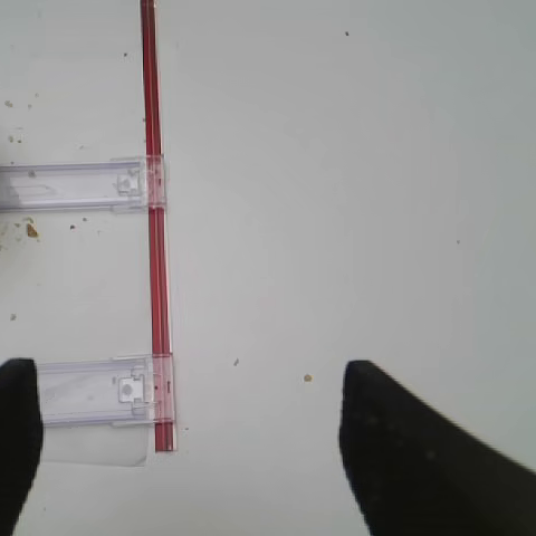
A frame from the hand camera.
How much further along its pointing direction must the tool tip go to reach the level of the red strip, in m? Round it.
About 0.23 m.
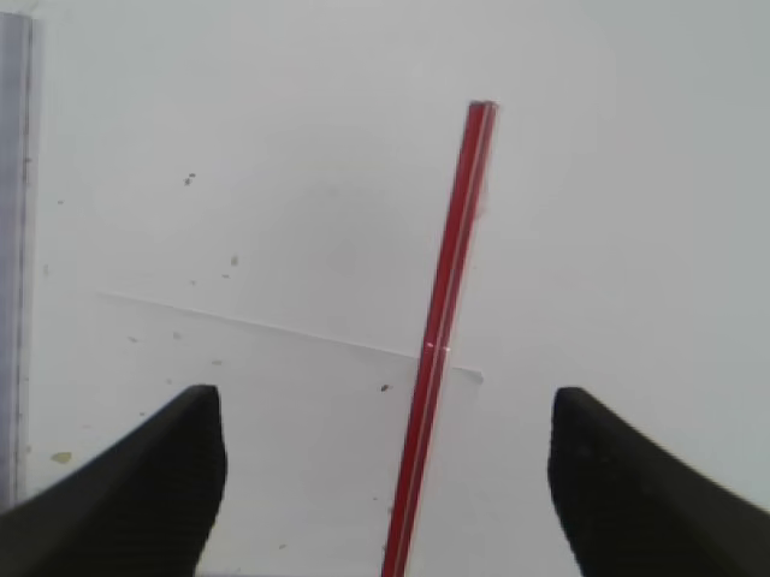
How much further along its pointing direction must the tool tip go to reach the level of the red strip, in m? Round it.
About 0.12 m.
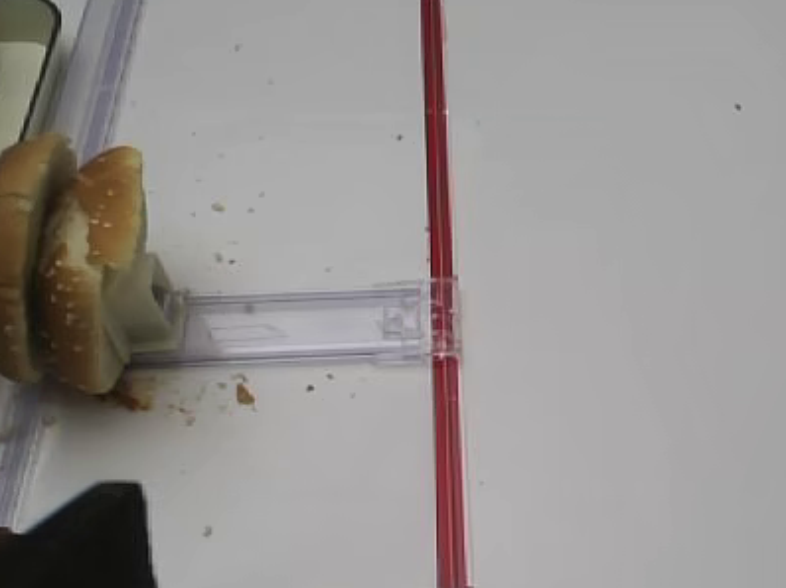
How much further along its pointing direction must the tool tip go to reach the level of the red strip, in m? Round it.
About 0.24 m.
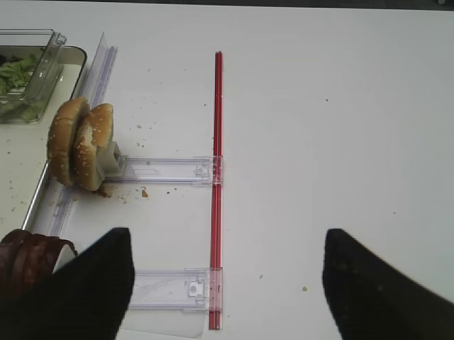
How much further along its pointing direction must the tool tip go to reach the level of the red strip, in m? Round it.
About 0.14 m.
